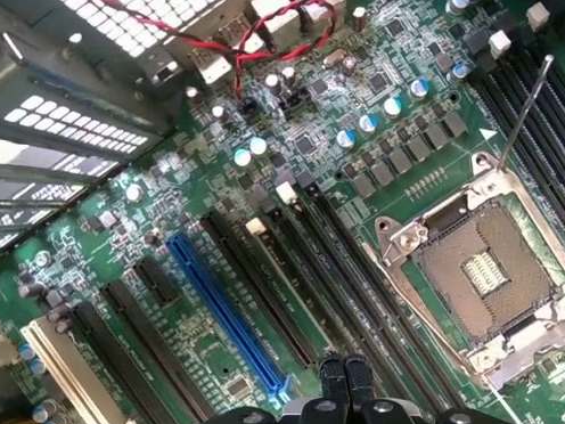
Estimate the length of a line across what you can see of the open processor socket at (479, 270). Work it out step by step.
Physical span: about 8.5 cm
Endpoints: (437, 205), (535, 356)
Span in the image = sqrt((535 - 437)^2 + (356 - 205)^2) = 180 px
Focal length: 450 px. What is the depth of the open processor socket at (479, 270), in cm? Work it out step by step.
Depth = focal length * physical span / span in the image = 450 * 8.5 / 180 = 21.2 cm
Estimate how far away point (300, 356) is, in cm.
21.6
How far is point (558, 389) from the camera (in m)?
0.22
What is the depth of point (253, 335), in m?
0.22
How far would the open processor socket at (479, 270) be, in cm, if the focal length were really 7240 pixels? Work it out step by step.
Depth = focal length * physical span / span in the image = 7240 * 8.5 / 180 = 341.9 cm
